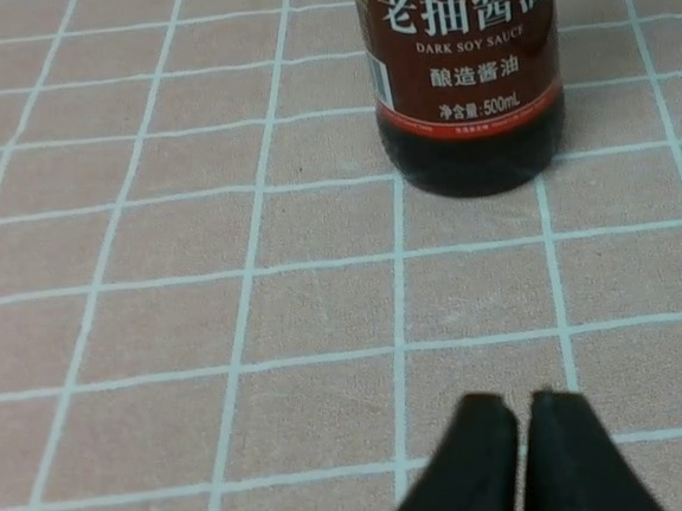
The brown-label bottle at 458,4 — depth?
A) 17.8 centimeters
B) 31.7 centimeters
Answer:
B
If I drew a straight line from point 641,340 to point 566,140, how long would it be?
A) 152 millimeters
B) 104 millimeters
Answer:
B
